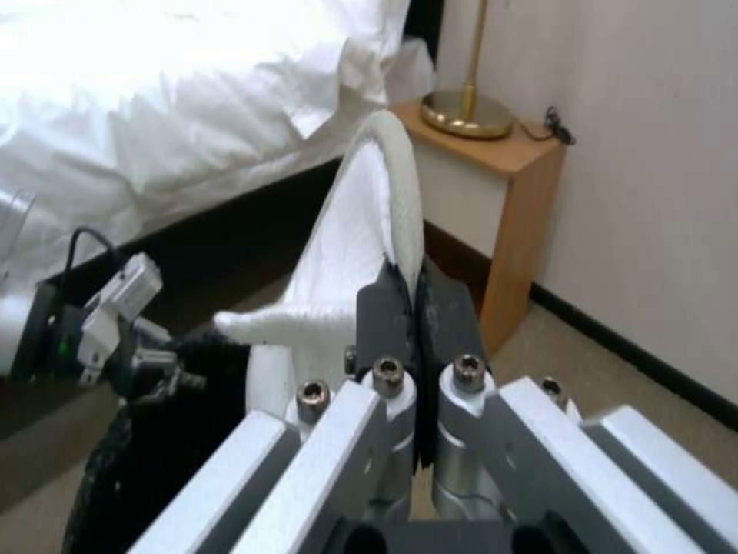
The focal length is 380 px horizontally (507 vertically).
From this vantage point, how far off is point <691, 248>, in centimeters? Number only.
89.0
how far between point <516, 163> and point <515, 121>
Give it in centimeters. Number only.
24.9
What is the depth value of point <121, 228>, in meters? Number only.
0.629
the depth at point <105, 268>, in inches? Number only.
27.4
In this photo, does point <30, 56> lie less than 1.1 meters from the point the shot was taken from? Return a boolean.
True
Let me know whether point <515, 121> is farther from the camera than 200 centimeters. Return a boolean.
False
